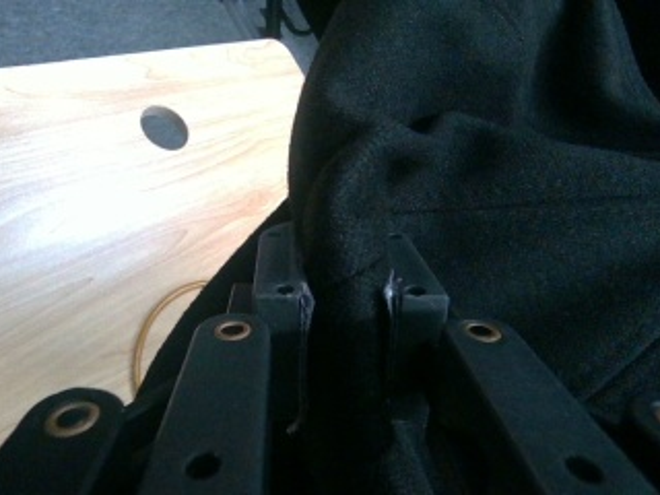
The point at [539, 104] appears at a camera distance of 20.5 cm.
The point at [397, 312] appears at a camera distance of 7.9 cm.
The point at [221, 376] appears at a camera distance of 6.2 cm.
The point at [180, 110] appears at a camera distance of 44.8 cm.
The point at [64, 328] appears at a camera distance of 31.4 cm.
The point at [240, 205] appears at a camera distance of 46.1 cm.
